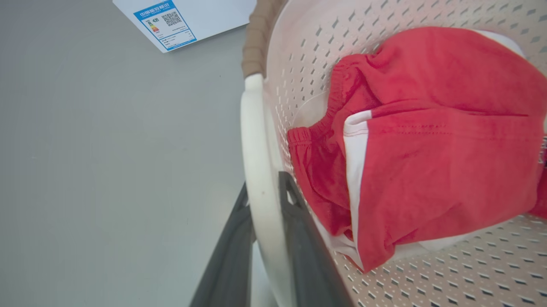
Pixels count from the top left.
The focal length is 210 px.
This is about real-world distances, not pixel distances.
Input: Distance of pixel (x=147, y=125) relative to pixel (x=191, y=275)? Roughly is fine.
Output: 13 inches
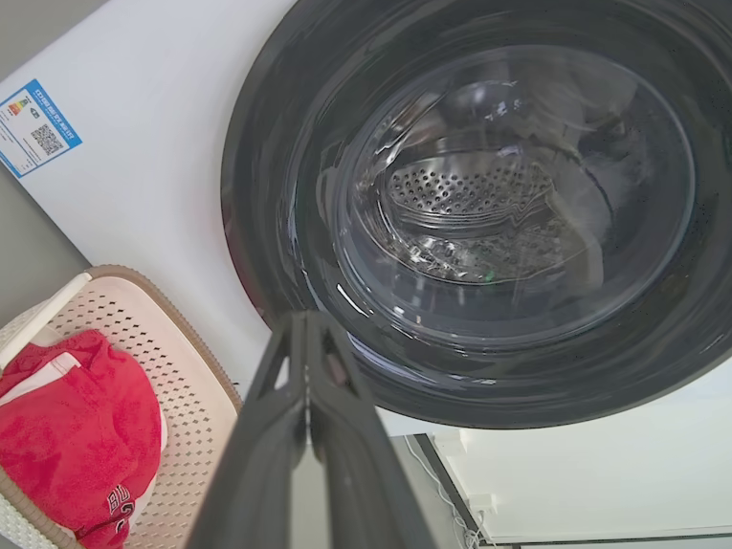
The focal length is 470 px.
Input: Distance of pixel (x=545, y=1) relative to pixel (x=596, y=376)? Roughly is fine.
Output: 14 inches
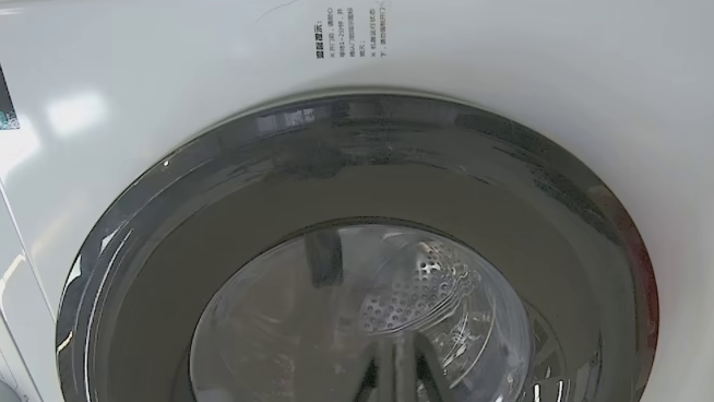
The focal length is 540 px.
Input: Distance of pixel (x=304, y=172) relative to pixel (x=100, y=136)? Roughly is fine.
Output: 6 inches
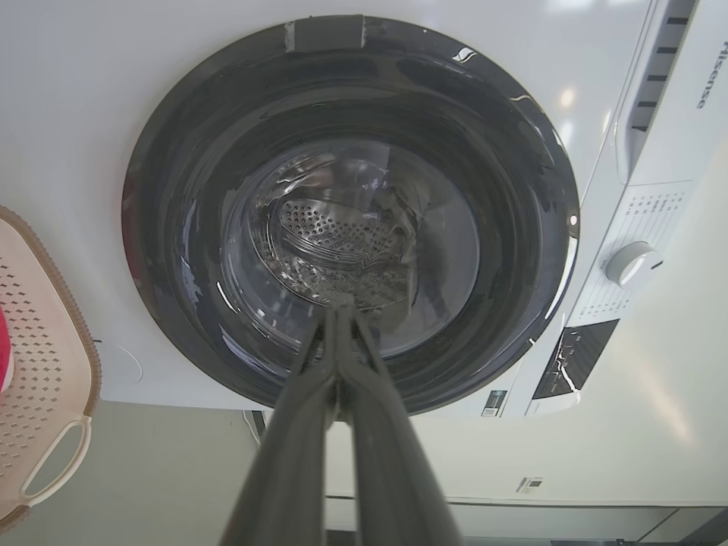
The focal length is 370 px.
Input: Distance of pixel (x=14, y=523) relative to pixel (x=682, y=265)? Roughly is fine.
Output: 33 inches
